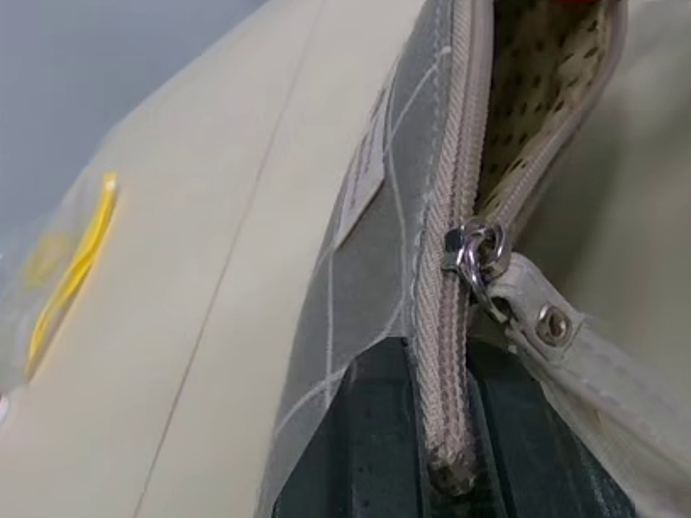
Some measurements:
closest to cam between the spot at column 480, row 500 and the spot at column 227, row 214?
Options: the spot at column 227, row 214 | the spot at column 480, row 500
the spot at column 480, row 500
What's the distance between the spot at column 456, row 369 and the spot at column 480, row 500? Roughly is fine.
15 millimeters.
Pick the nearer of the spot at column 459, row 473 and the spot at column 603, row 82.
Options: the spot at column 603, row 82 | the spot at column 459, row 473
the spot at column 459, row 473
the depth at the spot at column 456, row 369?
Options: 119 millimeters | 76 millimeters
76 millimeters
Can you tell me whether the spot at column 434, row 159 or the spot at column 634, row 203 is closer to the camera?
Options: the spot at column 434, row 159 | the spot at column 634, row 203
the spot at column 434, row 159
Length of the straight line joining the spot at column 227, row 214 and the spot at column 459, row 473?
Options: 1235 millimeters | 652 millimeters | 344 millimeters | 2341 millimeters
344 millimeters
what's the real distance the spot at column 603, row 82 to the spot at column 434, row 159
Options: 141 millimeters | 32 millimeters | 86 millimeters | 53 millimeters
53 millimeters
